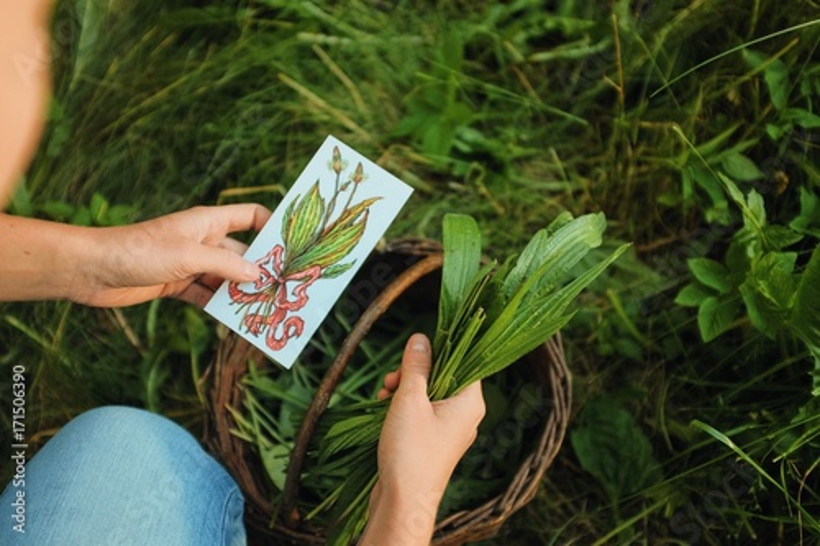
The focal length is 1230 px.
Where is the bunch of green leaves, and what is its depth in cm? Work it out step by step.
Pixel: (463, 341)
Edges: (309, 515), (584, 217)
Span in the image = sqrt((584 - 309)**2 + (515 - 217)**2) = 405 px
Physical span ~ 29.5 cm
Distance = focal length * physical span / span in the image = 1230 * 29.5 / 405 = 89.6 cm
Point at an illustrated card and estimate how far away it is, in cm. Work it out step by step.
Pixel: (310, 250)
Edges: (248, 340), (371, 161)
Span in the image = sqrt((371 - 248)**2 + (340 - 161)**2) = 217 px
Physical span ~ 17.6 cm
Distance = focal length * physical span / span in the image = 1230 * 17.6 / 217 = 99.8 cm
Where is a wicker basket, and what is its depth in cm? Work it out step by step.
Pixel: (405, 282)
Edges: (205, 430), (569, 394)
Span in the image = sqrt((569 - 205)**2 + (430 - 394)**2) = 366 px
Physical span ~ 28.9 cm
Distance = focal length * physical span / span in the image = 1230 * 28.9 / 366 = 97.1 cm
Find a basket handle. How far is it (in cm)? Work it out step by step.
Pixel: (338, 371)
Edges: (286, 522), (437, 253)
Span in the image = sqrt((437 - 286)**2 + (522 - 253)**2) = 308 px
Physical span ~ 22.6 cm
Distance = focal length * physical span / span in the image = 1230 * 22.6 / 308 = 90.3 cm
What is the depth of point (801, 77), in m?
1.049
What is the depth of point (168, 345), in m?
1.147
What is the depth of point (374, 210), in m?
1.006
